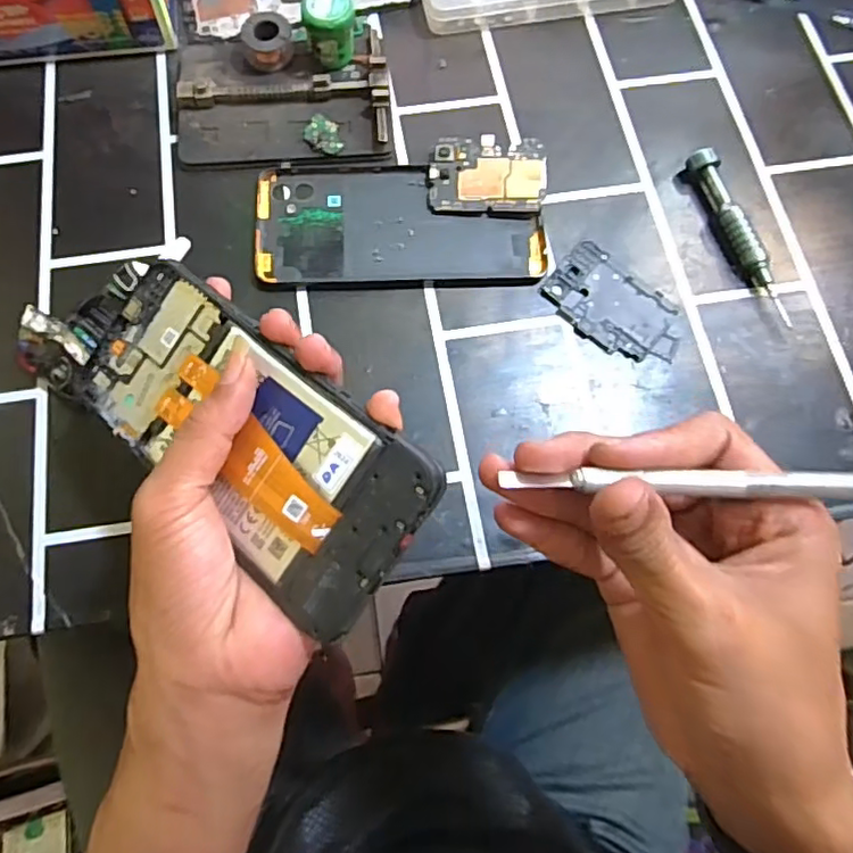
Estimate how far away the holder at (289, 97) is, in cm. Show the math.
Endpoints: (174, 101), (391, 90)
Real size ≈ 13.4 cm
Apparent size = √((391 - 174)² + (101 - 90)²) = 217 px
Focal length ≈ 670 px
Depth = focal length × real size / apparent size = 670 × 13.4 / 217 = 41.4 cm
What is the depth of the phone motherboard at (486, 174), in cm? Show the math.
Endpoints: (426, 174), (547, 174)
Real size ≈ 7.0 cm
Apparent size = 547 - 426 = 121 px
Depth = focal length × real size / apparent size = 670 × 7.0 / 121 = 38.8 cm
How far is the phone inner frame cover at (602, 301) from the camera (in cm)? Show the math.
Endpoints: (556, 266), (674, 355)
Real size ≈ 8.1 cm
Apparent size = √((674 - 556)² + (355 - 266)²) = 148 px
Depth = focal length × real size / apparent size = 670 × 8.1 / 148 = 36.7 cm
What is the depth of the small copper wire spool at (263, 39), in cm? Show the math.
Endpoints: (266, 11), (266, 74)
Real size ≈ 3.9 cm
Apparent size = 74 - 11 = 63 px
Depth = focal length × real size / apparent size = 670 × 3.9 / 63 = 41.5 cm
